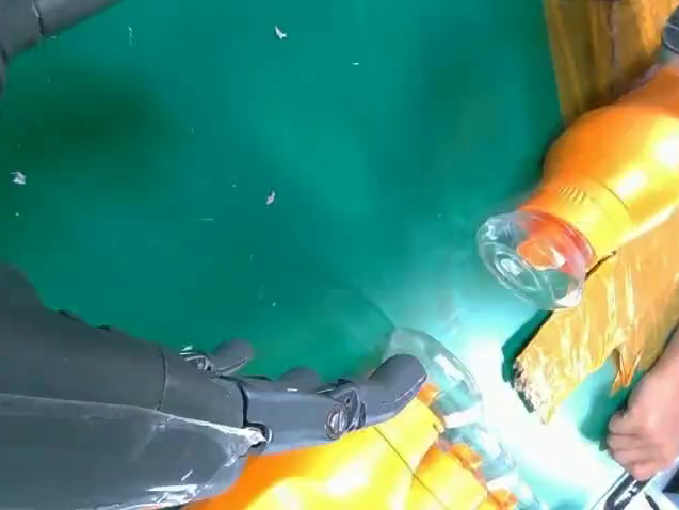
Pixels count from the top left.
nearest pick (pixel (x=251, y=184), the orange bottle at (x=624, y=171)): Pixel (x=251, y=184).
camera range to pixel (x=320, y=481): 9 inches.
3D distance between pixel (x=81, y=178) and the orange bottle at (x=624, y=171): 10 inches.
